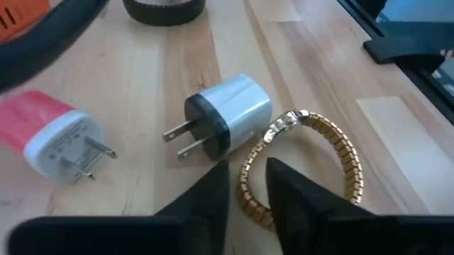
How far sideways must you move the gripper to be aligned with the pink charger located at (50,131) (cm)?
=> 7.7 centimeters left.
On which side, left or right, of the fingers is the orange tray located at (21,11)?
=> Left!
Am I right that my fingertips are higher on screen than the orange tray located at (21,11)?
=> No.
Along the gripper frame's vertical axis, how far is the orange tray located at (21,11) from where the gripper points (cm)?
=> Move the gripper 8.0 centimeters up.
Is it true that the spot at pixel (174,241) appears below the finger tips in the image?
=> Yes.
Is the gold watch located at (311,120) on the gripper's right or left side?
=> Should be right.
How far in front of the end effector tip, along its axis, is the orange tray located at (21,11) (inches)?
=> About 3.5 inches.
